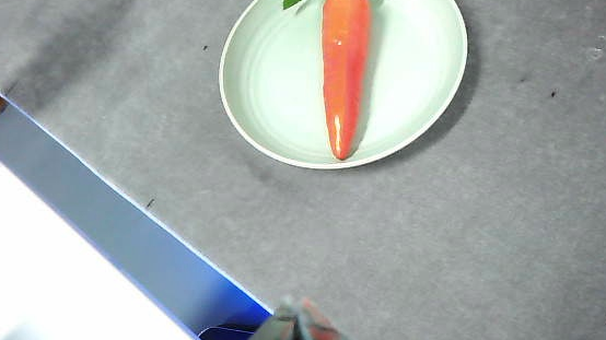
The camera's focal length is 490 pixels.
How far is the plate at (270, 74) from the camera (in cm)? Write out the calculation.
Real size ≈ 20.0 cm
Opposite edges: (220, 71), (465, 58)
Size in the image = √((465 − 220)² + (71 − 58)²) = 245 px
Distance = focal length × real size ÷ size in the image = 490 × 20.0 ÷ 245 = 40.0 cm
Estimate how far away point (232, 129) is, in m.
0.426
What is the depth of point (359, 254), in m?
0.363
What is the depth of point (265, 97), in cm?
42.9
